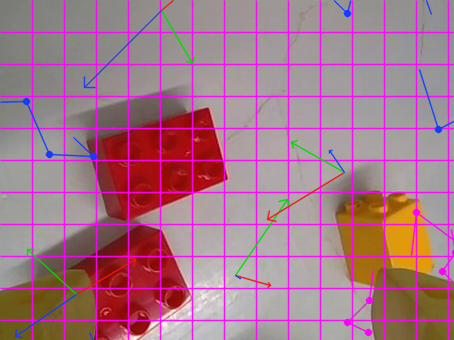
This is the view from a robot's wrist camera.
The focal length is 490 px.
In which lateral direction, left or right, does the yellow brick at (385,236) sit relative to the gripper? right
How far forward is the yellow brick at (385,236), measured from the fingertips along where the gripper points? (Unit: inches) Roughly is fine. approximately 5 inches
